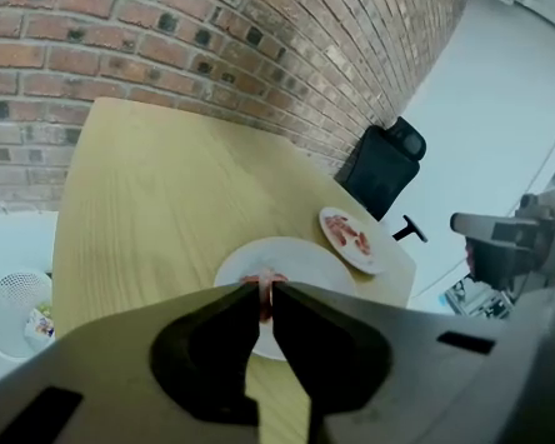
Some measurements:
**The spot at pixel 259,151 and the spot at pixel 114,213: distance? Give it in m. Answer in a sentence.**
Measured in 3D, the distance from the spot at pixel 259,151 to the spot at pixel 114,213 is 0.352 m.

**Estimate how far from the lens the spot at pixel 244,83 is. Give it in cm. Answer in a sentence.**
From the viewpoint of this photo, the spot at pixel 244,83 is 42.5 cm away.

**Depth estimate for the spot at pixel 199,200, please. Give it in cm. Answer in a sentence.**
Looking through the camera, the spot at pixel 199,200 is about 22.2 cm away.

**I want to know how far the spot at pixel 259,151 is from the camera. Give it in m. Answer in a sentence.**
The camera is separated from the spot at pixel 259,151 by 0.434 m.

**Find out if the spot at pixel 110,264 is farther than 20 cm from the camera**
no

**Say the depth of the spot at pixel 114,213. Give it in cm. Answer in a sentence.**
The distance from the camera to the spot at pixel 114,213 is 14.6 cm.

